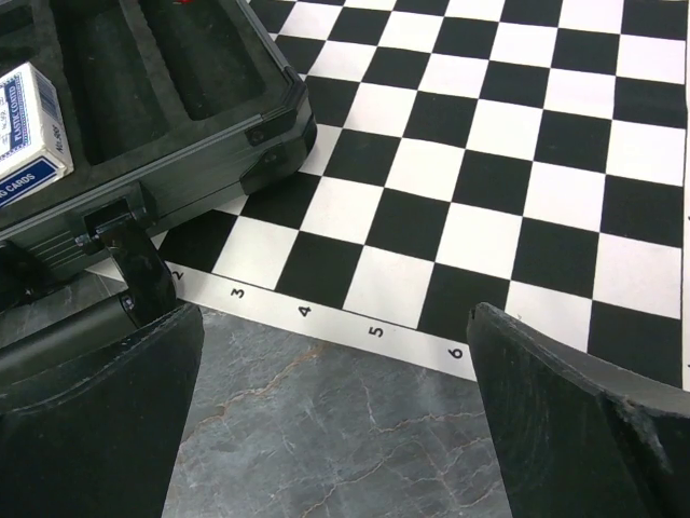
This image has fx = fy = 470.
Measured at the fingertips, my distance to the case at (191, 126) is 125mm.
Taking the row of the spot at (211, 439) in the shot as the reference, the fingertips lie above it.
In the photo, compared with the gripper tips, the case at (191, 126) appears higher.
